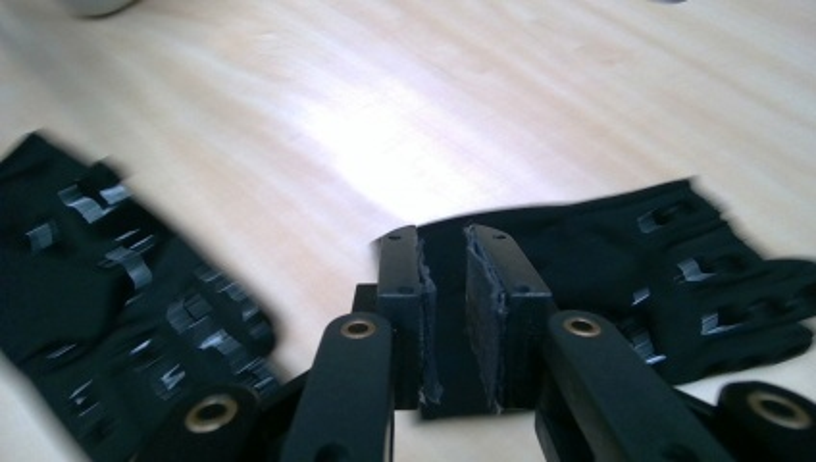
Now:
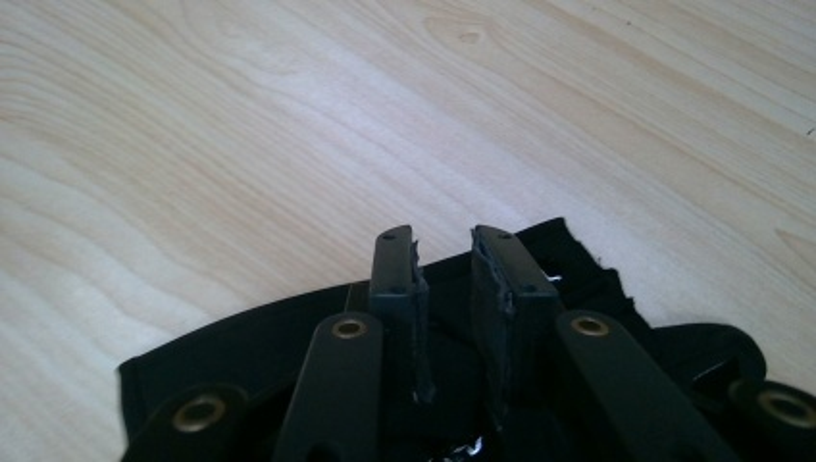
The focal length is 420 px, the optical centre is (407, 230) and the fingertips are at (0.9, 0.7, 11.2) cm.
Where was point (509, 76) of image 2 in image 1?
[640, 90]
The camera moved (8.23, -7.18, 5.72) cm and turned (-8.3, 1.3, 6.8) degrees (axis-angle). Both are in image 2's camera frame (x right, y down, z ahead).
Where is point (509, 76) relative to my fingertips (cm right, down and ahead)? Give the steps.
In image 1: (640, 90)
Lens distortion: small
Without the rotation = (640, 90) rotated by (8.3, -1.3, -6.8) degrees = (620, -8)
Disparity in x = 620 - 509 = 111 px
Pixels from centre = 620 - 407 = 213 px
Depth = (focal length * move right - pixels from centre * move ahead) / disparity = (420 * 8.23 - 213 * 5.72) / 111 = (3456.6 - 1218.36) / 111 = 2238.24 / 111 = 20.2 cm
Right of the camera = (x - centre x) * depth / focal length = (509 - 407) * 20.2 / 420 = 4.9 cm
Down from the camera = (y - centre y) * depth / focal length = (76 - 230) * 20.2 / 420 = -7.4 cm
From the fingertips = (right, down, depth) - fingertips = (4.9, -7.4, 20.2) - (0.9, 0.7, 11.2) = (4.0, -8.1, 9.0) cm
Would closing now pinch that exact spot? no
